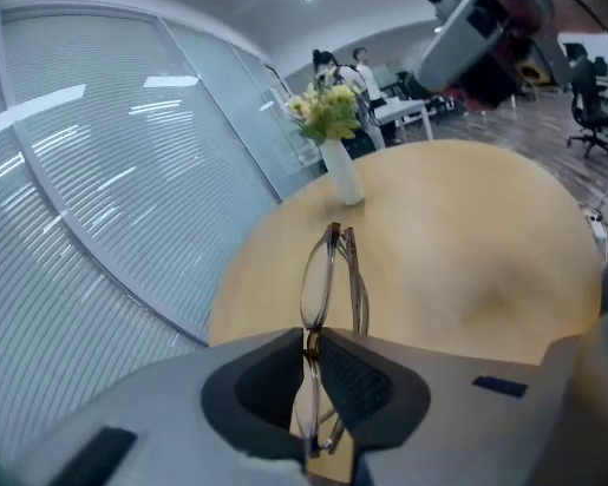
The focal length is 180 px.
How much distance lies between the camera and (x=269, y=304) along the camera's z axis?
1.237ft

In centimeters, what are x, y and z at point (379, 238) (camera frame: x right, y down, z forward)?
(15.5, -0.8, 34.9)

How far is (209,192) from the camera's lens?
0.793 meters

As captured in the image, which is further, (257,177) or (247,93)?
(247,93)

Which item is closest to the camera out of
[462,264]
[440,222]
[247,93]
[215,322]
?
[462,264]

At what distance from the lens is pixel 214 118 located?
922 millimetres

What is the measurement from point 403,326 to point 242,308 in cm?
35.5

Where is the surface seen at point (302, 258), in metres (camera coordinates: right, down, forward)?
(-0.003, 0.039, 0.436)

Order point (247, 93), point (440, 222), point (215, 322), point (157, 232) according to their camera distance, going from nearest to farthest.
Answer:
point (440, 222) < point (215, 322) < point (157, 232) < point (247, 93)

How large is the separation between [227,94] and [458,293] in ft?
5.621

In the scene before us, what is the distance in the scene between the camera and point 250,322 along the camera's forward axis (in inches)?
14.32

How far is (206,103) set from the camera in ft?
2.866

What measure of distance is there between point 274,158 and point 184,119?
87.3cm

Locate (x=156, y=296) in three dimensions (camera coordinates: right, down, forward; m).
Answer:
(-0.480, 0.176, 0.475)

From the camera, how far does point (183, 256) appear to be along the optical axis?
0.607 meters

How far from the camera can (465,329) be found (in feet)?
0.510

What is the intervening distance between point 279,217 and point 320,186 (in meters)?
0.224

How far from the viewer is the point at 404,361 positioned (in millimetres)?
60

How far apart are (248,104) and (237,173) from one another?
903mm

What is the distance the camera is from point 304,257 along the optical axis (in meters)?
0.438

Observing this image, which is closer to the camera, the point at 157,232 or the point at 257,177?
the point at 157,232

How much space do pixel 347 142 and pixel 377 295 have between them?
1.212 metres
